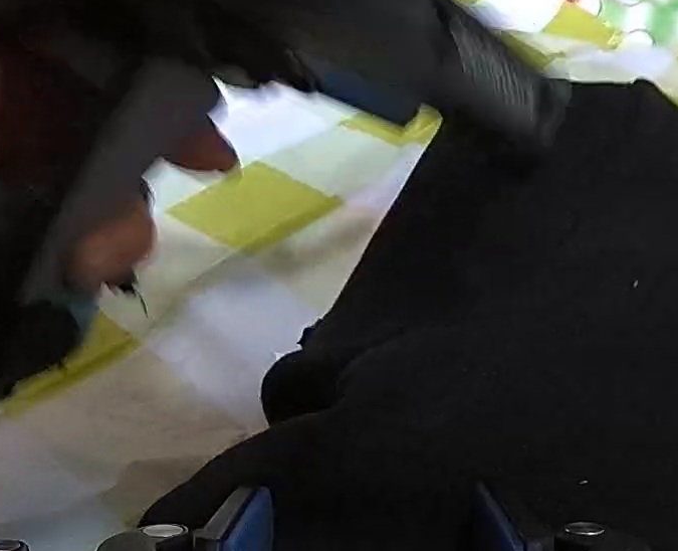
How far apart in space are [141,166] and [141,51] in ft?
0.071

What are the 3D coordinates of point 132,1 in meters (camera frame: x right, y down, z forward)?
(-0.035, -0.046, 0.118)

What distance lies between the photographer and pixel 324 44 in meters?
0.138

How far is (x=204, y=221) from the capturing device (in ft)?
0.981

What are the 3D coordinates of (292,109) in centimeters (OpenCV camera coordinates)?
(-2.4, -8.6, 38.1)

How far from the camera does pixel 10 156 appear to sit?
118 millimetres

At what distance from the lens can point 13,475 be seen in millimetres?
192

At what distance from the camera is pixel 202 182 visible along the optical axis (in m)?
0.323

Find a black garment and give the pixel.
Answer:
[655, 316]

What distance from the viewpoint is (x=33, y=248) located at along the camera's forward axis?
0.407 ft

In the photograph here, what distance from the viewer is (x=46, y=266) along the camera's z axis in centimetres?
12.8

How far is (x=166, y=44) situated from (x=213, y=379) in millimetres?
130

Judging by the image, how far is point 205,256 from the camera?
281 mm
